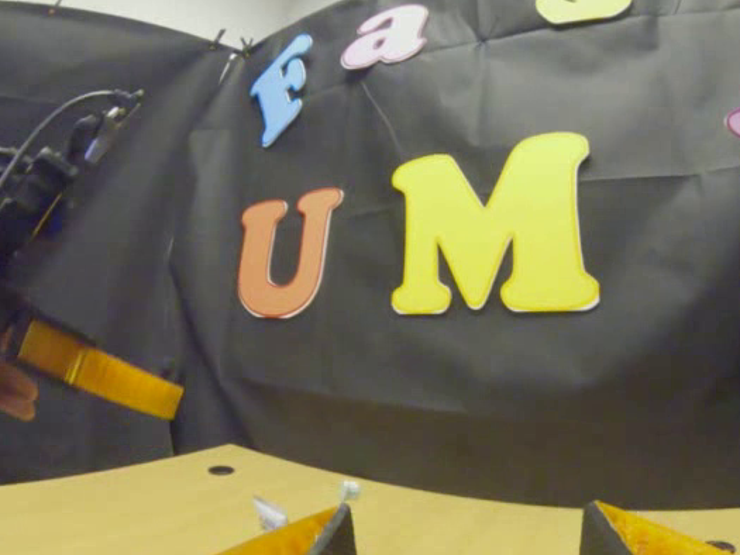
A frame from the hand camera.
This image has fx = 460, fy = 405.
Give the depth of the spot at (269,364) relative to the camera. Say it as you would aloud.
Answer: Ninety-six centimetres
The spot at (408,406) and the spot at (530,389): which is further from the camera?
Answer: The spot at (408,406)
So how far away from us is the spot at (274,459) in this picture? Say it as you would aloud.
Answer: Ninety-one centimetres
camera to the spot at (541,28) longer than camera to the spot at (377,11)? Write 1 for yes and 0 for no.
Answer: 0
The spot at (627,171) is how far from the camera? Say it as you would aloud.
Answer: Fifty-six centimetres
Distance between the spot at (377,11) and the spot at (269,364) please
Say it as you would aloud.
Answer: One hundred two centimetres
